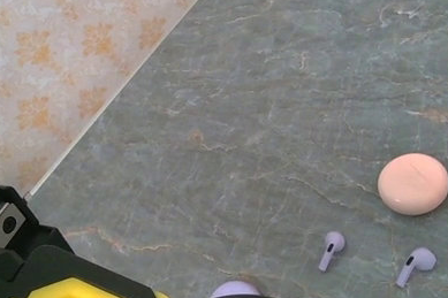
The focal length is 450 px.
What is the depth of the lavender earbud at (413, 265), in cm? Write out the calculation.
True size ~ 2.8 cm
Opposite edges: (398, 275), (432, 253)
Size in the image = sqrt((432 - 398)**2 + (275 - 253)**2) = 40 px
Depth = focal length * true size / size in the image = 450 * 2.8 / 40 = 31.5 cm
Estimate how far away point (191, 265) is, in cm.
42.7
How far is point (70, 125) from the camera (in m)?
0.697
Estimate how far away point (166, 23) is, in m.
0.717
